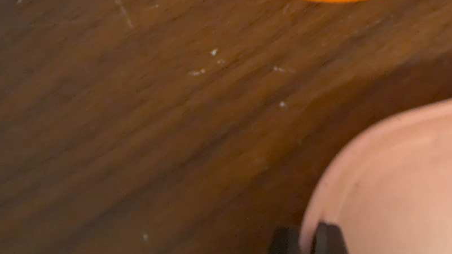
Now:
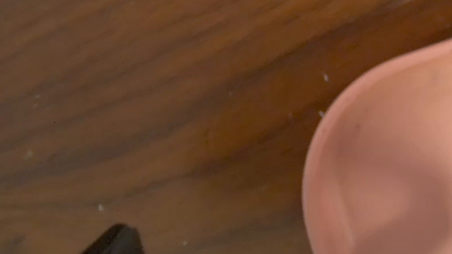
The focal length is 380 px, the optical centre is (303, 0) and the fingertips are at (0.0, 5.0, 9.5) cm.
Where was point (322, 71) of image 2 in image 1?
[141, 229]
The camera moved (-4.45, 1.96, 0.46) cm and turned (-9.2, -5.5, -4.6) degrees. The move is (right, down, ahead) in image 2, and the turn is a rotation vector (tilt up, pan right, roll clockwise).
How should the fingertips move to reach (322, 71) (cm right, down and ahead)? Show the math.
Match in image 1: (141, 229)
Lens distortion: small
With the camera's turn undone = (141, 229) rotated by (9.2, 5.5, 4.6) degrees = (179, 136)
Disparity in x = 179 - 322 = -143 px
Pixels from centre = 179 - 303 = -124 px
Depth = (focal length × move right - pixels from centre × move ahead) / disparity = (380 × (-4.45) - (-124) × 0.46) / (-143) = (-1691 - (-57.04)) / (-143) = -1633.96 / (-143) = 11.4 cm
Right of the camera = (x - centre x) × depth / focal length = (322 - 303) × 11.4 / 380 = 0.6 cm
Down from the camera = (y - centre y) × depth / focal length = (71 - 0) × 11.4 / 380 = 2.1 cm
Offset = (right, down, depth) - fingertips = (0.6, 2.1, 11.4) - (0.0, 5.0, 9.5) = (0.6, -2.9, 1.9) cm
Between the fingers? no
